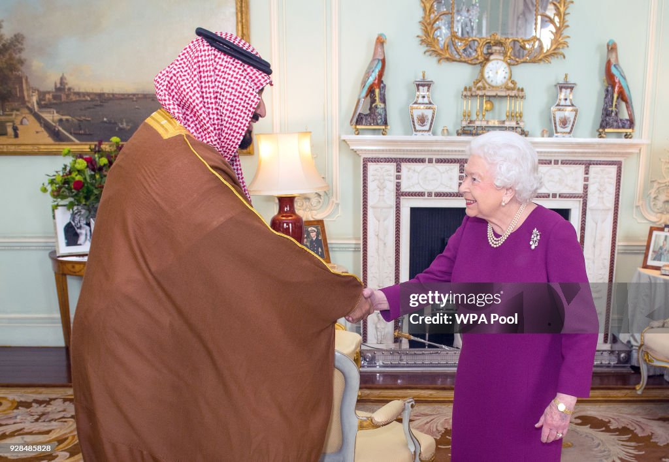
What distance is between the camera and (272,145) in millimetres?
3781

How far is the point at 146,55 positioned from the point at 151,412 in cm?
350

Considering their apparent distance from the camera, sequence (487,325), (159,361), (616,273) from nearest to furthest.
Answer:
(159,361) → (487,325) → (616,273)

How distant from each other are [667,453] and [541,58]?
283 cm

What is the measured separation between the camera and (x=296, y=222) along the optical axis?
3.86 m

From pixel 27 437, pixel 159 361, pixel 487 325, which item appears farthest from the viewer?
pixel 27 437

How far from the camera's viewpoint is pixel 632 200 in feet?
14.7

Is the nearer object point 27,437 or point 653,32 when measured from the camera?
point 27,437

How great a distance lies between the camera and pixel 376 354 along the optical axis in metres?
4.25

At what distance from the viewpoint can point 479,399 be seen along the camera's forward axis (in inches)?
71.3

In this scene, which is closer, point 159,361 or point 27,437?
point 159,361

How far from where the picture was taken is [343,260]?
15.0 feet

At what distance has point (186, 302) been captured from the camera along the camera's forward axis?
56.6 inches

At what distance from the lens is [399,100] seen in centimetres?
434

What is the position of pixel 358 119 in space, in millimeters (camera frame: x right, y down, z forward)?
(185, -846, 4180)

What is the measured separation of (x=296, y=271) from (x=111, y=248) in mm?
502

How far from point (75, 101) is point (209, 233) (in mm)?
3565

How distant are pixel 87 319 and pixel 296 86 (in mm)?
3191

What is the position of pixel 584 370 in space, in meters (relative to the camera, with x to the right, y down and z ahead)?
(0.71, 0.40, 1.58)

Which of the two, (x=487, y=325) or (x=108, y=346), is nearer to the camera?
(x=108, y=346)

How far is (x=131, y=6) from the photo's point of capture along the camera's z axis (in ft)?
14.0

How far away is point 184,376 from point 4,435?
89.4 inches

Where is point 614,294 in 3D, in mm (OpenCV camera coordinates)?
(1875, 427, 3709)
